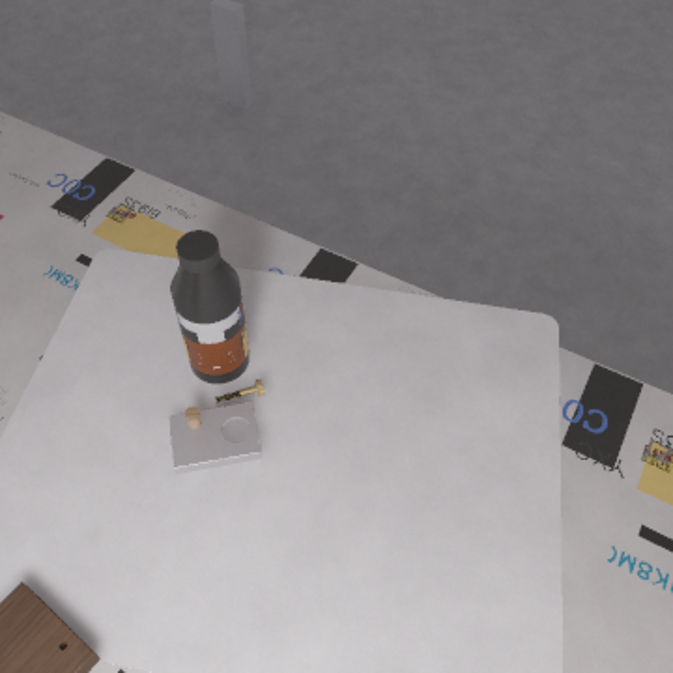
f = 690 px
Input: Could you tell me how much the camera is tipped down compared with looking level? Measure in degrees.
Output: 54
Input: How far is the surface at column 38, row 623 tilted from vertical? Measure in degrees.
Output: 90
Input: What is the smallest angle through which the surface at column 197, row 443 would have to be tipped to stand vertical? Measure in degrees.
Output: 90
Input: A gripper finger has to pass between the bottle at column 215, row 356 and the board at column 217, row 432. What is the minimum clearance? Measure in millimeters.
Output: 29
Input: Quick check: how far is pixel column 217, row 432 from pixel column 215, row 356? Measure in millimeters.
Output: 61
